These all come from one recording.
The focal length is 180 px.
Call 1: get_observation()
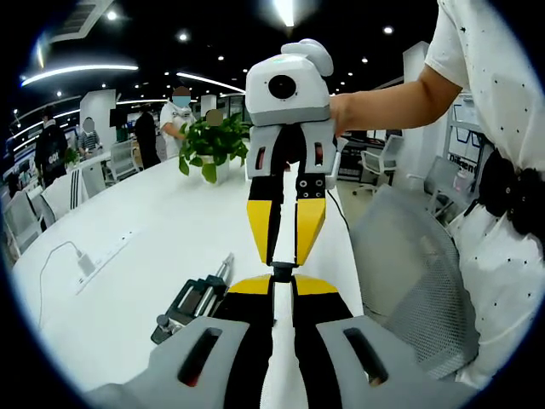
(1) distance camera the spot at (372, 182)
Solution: 2758 millimeters.
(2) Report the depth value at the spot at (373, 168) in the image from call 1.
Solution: 2109 millimeters.
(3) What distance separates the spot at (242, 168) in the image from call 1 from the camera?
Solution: 986 millimeters.
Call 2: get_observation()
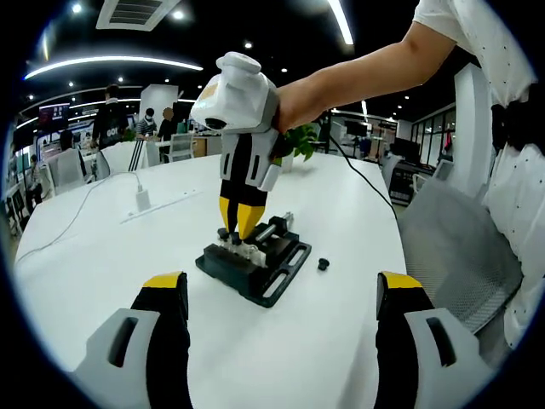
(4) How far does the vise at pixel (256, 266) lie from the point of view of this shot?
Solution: 200 millimeters.
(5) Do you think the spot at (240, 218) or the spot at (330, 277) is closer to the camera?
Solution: The spot at (240, 218).
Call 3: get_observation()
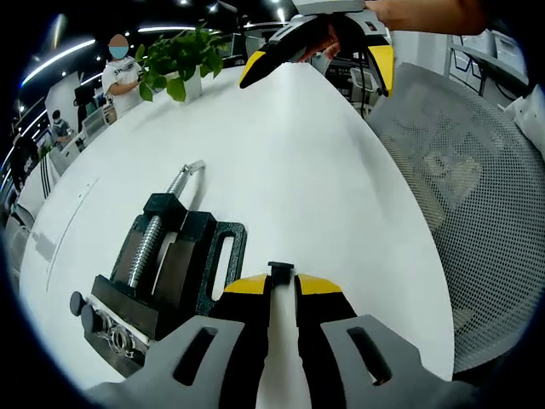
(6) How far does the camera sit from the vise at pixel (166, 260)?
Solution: 107 millimeters.
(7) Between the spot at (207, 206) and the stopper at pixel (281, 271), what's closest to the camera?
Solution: The stopper at pixel (281, 271).
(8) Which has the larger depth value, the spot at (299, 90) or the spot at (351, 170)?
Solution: The spot at (299, 90).
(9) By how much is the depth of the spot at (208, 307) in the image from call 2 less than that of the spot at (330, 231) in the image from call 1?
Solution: 295 millimeters.
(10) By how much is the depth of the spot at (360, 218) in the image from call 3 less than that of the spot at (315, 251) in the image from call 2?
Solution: 151 millimeters.
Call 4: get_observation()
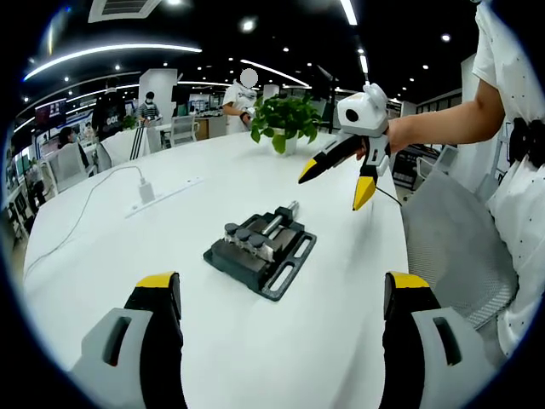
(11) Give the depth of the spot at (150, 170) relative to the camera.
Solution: 597 millimeters.
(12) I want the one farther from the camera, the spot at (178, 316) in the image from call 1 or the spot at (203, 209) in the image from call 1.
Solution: The spot at (203, 209) in the image from call 1.
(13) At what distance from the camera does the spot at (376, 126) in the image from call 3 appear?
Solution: 285 millimeters.
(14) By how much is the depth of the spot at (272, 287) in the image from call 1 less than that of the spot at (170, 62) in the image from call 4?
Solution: 3511 millimeters.
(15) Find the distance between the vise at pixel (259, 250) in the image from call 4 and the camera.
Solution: 223 millimeters.
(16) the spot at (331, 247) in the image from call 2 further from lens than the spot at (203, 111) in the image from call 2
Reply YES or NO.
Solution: YES.
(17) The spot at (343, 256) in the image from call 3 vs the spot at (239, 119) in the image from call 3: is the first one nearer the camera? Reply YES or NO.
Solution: YES.
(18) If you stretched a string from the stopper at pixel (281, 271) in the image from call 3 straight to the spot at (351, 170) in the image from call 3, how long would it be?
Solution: 150 millimeters.
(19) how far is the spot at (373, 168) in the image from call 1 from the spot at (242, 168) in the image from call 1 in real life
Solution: 1846 millimeters.
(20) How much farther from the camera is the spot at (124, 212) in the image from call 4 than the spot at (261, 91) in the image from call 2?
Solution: 180 millimeters.
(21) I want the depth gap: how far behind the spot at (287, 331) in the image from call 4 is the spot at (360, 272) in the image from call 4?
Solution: 83 millimeters.
